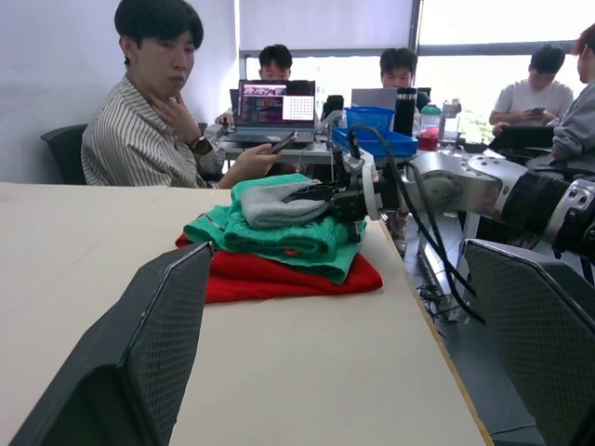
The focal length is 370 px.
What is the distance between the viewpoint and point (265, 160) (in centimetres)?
102.4

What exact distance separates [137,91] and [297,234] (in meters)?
0.72

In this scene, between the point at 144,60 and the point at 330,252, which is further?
the point at 144,60

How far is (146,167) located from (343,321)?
72.3 cm

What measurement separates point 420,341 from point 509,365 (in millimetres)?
254

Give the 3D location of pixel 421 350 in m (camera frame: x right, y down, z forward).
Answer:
(0.106, 0.108, 0.306)

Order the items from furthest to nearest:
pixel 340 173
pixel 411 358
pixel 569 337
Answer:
pixel 340 173 → pixel 411 358 → pixel 569 337

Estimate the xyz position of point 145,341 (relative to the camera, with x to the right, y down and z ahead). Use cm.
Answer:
(-2.5, 2.0, 6.1)

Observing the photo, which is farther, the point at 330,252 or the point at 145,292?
the point at 330,252

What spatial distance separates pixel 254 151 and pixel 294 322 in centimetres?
76.5

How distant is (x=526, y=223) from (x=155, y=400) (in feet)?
1.23

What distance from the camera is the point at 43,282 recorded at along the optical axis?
0.40m

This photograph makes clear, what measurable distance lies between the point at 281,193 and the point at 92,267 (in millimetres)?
243

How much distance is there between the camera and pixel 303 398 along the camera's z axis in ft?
0.83

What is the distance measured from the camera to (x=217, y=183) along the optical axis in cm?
103.5

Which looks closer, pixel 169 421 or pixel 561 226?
pixel 169 421

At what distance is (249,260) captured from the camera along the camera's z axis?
40.9cm

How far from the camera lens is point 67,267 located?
43.4 cm

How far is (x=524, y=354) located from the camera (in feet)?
0.25

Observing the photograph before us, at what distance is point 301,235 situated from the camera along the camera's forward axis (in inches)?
15.66

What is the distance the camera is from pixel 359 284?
1.255ft

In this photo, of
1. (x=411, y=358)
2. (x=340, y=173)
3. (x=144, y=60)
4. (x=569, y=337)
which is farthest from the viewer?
(x=144, y=60)

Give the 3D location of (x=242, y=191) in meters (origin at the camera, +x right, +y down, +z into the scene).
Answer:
(-0.073, -0.041, 0.496)
